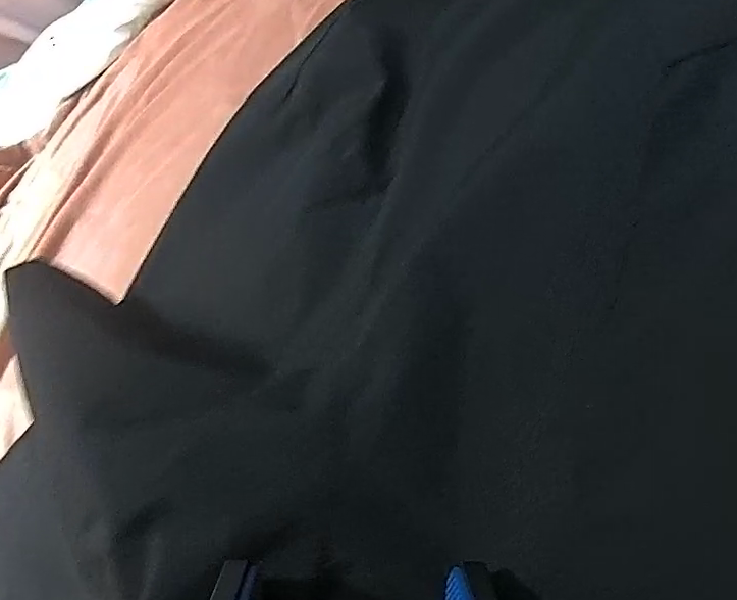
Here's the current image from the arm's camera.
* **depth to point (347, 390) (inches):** 5.9
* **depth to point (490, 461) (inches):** 4.7
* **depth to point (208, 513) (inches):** 5.6
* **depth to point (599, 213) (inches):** 5.6
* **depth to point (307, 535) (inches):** 5.0
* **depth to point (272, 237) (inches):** 9.0
